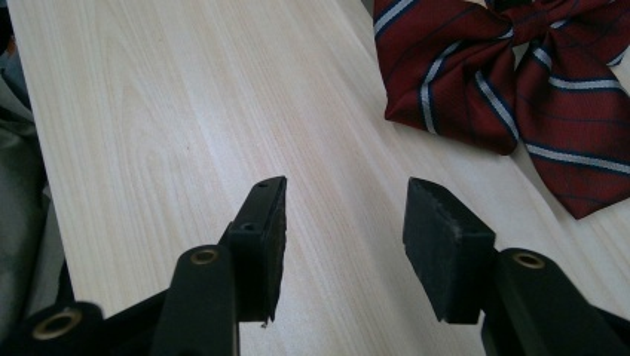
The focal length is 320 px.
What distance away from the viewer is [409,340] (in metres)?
0.157

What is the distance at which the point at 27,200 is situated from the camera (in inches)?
10.51

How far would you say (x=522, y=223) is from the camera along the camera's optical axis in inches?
6.30

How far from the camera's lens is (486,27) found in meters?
0.141

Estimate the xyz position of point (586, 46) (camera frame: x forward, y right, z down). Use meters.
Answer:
(0.151, 0.128, -0.062)

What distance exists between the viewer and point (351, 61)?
0.629ft

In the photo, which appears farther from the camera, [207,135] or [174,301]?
[207,135]

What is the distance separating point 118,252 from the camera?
189 mm

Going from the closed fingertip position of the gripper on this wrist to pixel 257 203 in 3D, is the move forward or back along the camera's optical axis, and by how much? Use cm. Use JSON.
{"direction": "back", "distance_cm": 2.7}

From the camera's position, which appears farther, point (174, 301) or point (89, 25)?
point (89, 25)

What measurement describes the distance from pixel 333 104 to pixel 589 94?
0.412 feet

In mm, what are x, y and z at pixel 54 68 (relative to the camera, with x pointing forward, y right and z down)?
(226, -183, -77)

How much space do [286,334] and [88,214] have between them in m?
0.141

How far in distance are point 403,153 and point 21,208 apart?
0.303 m

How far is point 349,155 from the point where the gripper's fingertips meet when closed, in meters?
0.071

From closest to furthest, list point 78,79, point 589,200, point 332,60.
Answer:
1. point 589,200
2. point 332,60
3. point 78,79

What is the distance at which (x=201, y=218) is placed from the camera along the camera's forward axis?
18.6cm

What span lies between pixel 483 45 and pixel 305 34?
0.337 feet

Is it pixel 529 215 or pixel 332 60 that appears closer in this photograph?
pixel 529 215

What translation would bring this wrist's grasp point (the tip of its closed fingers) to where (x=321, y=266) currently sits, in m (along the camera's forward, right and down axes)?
(0.058, -0.005, 0.040)

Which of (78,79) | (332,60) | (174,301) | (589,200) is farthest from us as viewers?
(78,79)

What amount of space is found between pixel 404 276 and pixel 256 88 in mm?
137

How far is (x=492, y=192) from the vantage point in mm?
165

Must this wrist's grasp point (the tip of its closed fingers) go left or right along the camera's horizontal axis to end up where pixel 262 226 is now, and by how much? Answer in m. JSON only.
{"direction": "left", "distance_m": 0.021}

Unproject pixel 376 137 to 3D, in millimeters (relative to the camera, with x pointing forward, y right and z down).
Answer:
(180, 34, -23)

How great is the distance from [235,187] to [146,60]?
0.112 meters

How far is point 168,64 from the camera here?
0.692ft
